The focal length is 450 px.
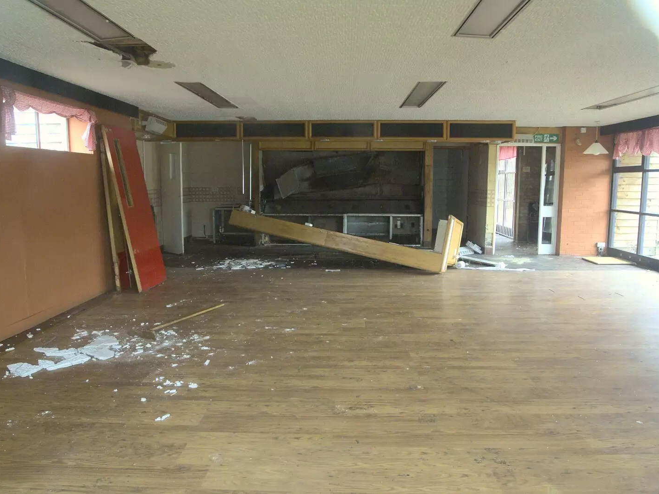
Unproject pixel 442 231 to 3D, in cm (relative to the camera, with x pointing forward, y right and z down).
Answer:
(652, 165, -22)

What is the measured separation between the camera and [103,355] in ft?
11.0

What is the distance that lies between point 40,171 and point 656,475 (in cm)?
497

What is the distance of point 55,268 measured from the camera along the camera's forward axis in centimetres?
433

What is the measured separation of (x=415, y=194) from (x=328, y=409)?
6824 mm

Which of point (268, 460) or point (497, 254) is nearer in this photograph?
point (268, 460)

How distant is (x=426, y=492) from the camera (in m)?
1.90

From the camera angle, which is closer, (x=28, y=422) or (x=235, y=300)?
(x=28, y=422)

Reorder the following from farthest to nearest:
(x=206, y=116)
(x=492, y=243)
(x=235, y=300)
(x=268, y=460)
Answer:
(x=492, y=243), (x=206, y=116), (x=235, y=300), (x=268, y=460)

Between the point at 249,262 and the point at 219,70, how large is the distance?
3641 millimetres

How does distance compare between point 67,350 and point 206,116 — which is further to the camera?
point 206,116

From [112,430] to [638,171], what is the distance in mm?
7873

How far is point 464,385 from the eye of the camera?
2.88 meters

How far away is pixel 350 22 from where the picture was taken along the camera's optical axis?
2.84m

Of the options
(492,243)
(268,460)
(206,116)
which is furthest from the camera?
(492,243)

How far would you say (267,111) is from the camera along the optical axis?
6.37 m

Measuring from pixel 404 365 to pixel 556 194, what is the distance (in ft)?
19.9

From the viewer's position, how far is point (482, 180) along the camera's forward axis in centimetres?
828

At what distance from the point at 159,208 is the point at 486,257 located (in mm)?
5797

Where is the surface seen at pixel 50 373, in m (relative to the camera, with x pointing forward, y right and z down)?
(3.05, -1.90, 0.86)

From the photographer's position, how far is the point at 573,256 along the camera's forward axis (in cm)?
772

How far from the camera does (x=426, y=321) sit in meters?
4.17

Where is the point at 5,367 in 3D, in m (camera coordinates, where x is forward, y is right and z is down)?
(3.13, -2.26, 0.84)
